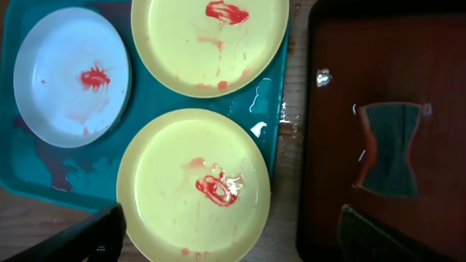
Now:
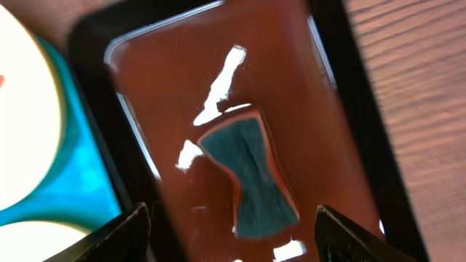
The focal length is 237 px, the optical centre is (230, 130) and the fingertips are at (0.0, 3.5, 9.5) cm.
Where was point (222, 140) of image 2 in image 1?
[388, 112]
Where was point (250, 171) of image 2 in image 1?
[399, 142]
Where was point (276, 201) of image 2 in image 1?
[406, 173]
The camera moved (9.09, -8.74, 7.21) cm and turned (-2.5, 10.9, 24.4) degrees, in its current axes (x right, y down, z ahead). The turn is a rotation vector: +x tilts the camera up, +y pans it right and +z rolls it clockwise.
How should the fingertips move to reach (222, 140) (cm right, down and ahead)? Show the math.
Match in image 1: (388, 112)
Lens distortion: small
With the camera's turn undone = (388, 112) rotated by (2.5, -10.9, -24.4) degrees = (311, 54)
Shift in x = 311 - 222 = 89 px
Pixels from centre = 311 - 230 = 81 px
Depth = (focal length * move right - pixels from centre * move ahead) / shift = (237 * 9.09 - 81 * 7.21) / 89 = (2154.33 - 584.01) / 89 = 1570.32 / 89 = 17.6 cm
Right of the camera = (x - centre x) * depth / focal length = (222 - 230) * 17.6 / 237 = -0.6 cm
Down from the camera = (y - centre y) * depth / focal length = (140 - 130) * 17.6 / 237 = 0.7 cm
From the fingertips = (right, down, depth) - fingertips = (-0.6, 0.7, 17.6) - (0.0, 3.5, 9.5) = (-0.6, -2.8, 8.1) cm
Between the fingers? no
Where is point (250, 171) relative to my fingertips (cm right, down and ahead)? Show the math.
Match in image 1: (399, 142)
Lens distortion: small
With the camera's turn undone = (399, 142) rotated by (2.5, -10.9, -24.4) degrees = (329, 76)
Shift in y = 76 - 171 = -95 px
Pixels from centre = 76 - 130 = -54 px
Depth = (focal length * move down - pixels from centre * move ahead) / shift = (237 * (-8.74) - (-54) * 7.21) / (-95) = (-2071.38 - (-389.34)) / (-95) = -1682.04 / (-95) = 17.7 cm
Right of the camera = (x - centre x) * depth / focal length = (250 - 230) * 17.7 / 237 = 1.5 cm
Down from the camera = (y - centre y) * depth / focal length = (171 - 130) * 17.7 / 237 = 3.1 cm
From the fingertips = (right, down, depth) - fingertips = (1.5, 3.1, 17.7) - (0.0, 3.5, 9.5) = (1.5, -0.4, 8.2) cm
Between the fingers? no
